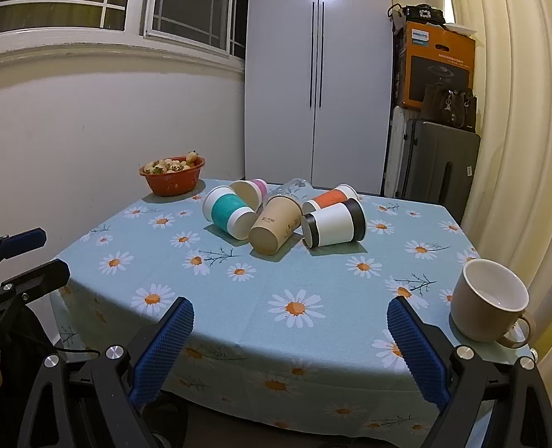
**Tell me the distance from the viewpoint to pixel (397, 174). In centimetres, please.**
140.1 cm from the camera.

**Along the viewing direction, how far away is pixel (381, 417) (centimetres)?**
24.2 cm from the camera.

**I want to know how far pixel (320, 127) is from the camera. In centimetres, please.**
Estimated at 162.0 cm.

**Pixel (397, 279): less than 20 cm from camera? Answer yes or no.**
no

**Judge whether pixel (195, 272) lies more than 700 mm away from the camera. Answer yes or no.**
no

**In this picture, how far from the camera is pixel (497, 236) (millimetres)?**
Depth: 809 mm.

